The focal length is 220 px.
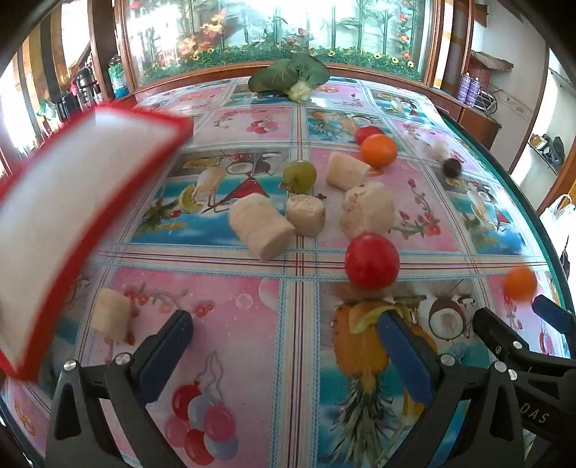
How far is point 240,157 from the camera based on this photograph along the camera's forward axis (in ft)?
0.659

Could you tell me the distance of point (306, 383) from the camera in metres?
0.091

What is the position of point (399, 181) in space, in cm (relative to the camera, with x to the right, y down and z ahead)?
(10.8, -6.3, 18.3)

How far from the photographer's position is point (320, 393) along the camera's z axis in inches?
3.46

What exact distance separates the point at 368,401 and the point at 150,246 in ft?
0.551

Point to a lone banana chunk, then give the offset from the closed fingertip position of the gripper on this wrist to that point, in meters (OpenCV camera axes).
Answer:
[112, 313], offset (-0.104, 0.005, -0.031)

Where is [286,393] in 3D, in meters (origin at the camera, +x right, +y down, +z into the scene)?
(0.000, 0.069, 0.089)

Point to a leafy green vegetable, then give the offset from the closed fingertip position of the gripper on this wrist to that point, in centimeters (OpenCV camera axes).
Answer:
(292, 76), offset (1.2, -31.4, 15.0)

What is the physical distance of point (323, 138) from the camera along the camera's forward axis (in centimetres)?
22.7

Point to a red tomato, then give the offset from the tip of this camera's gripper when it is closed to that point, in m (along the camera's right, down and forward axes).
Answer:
(371, 261), offset (0.044, -0.028, -0.025)

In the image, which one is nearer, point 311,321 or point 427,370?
point 427,370

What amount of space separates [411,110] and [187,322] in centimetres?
51.0

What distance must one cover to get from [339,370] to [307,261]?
6.6 centimetres

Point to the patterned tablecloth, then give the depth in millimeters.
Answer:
(252, 317), 112 millimeters

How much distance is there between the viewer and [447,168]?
19.3 cm

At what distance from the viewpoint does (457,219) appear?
15.7cm

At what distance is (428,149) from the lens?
0.234 metres

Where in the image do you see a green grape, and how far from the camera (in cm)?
[299, 175], 15.3 cm

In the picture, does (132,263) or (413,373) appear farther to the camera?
(132,263)

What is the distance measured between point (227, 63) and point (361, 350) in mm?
1326

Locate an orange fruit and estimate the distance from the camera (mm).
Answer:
[379,150], 175 mm

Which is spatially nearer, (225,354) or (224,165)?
(225,354)

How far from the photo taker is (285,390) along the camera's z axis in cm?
8.9
